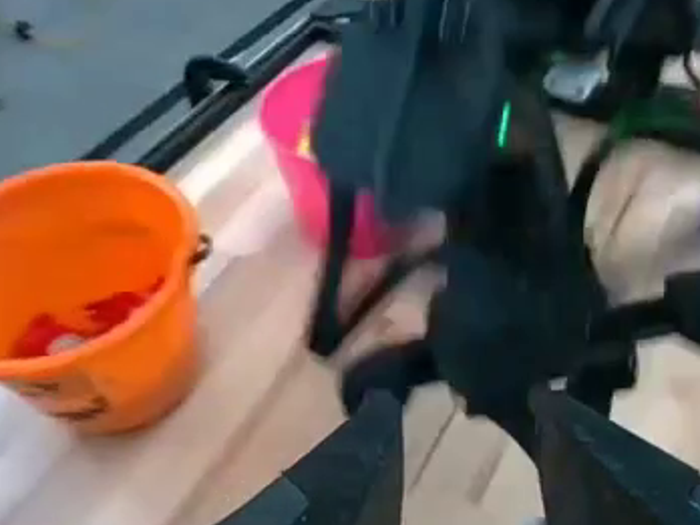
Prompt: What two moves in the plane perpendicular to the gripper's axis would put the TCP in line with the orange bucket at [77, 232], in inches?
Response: 9.8 inches left, 2.1 inches down

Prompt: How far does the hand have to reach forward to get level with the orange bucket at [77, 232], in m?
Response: about 0.352 metres

